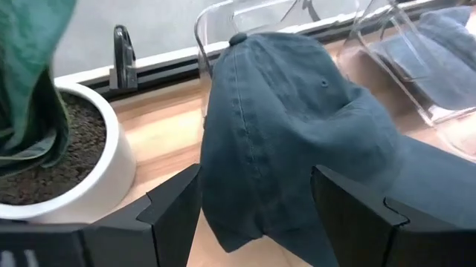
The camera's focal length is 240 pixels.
Q1. How far must the arm move sideways so the gripper is aligned with the cap at pixel <294, 119>?
[A] 2.3 centimetres to the left
[B] 2.3 centimetres to the right
A1. [B] 2.3 centimetres to the right

Q2. Compute the distance along the gripper's forward axis from the finger tips to the potted plant.
[A] 1.6 centimetres
[B] 4.8 centimetres
[C] 2.8 centimetres
A2. [B] 4.8 centimetres

Q3. Aligning with the light denim hat at pixel <432, 53>. Lateral correction? Vertical correction?
[A] 21.8 centimetres to the left, then 5.1 centimetres up
[B] 21.8 centimetres to the right, then 5.1 centimetres up
[C] 21.8 centimetres to the right, then 5.1 centimetres down
[D] 21.8 centimetres to the left, then 5.1 centimetres down
A3. [B] 21.8 centimetres to the right, then 5.1 centimetres up

Q4. For pointing straight at the cap at pixel <294, 119>, is the needed shift up or down in the camera frame?
[A] down
[B] up
A4. [B] up

Q5. By how much should the gripper move forward to bring its tips level with the light denim hat at pixel <432, 53>?
[A] 20.3 centimetres
[B] 10.4 centimetres
A5. [A] 20.3 centimetres

Q6. The potted plant, left of the hand or right of it?
[A] left
[B] right
A6. [A] left

